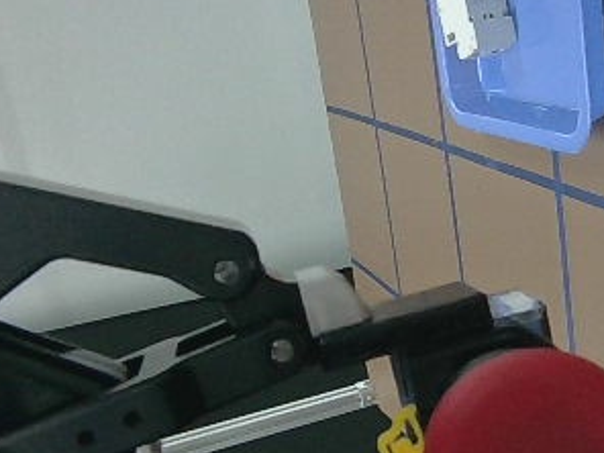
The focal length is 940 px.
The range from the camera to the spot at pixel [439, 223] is 103 centimeters.
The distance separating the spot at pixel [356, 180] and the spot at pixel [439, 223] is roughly 31 centimeters.
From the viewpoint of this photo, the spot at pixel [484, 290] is 95 centimeters away.
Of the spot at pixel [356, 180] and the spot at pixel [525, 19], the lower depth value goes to the spot at pixel [525, 19].
